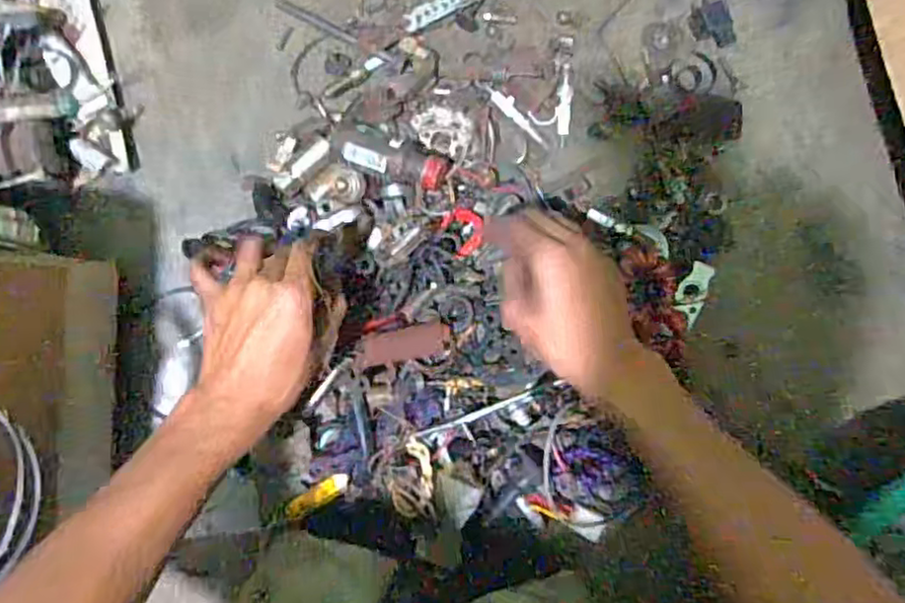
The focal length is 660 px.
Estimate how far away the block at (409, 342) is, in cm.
55.0
